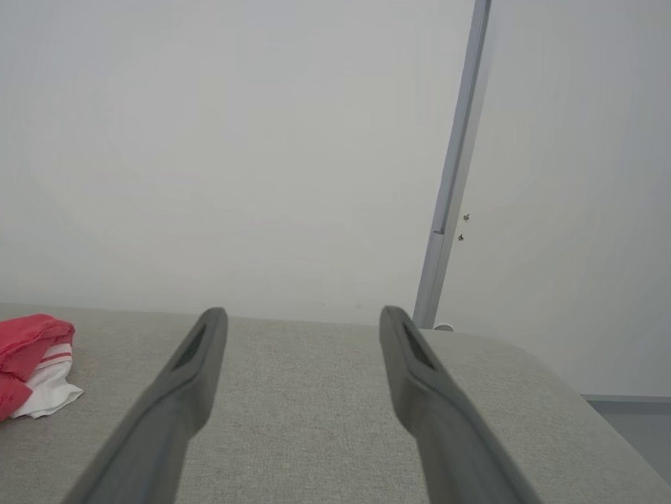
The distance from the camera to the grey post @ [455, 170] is 691 mm.
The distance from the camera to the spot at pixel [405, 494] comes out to 266 mm.
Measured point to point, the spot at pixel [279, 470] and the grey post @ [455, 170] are 577 mm apart.
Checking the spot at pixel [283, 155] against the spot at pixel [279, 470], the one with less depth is the spot at pixel [279, 470].
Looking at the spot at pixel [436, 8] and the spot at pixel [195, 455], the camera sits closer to the spot at pixel [195, 455].
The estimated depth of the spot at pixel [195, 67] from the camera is 527 mm.
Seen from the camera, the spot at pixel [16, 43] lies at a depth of 479 mm.
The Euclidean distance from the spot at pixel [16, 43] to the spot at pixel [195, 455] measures 611 mm.
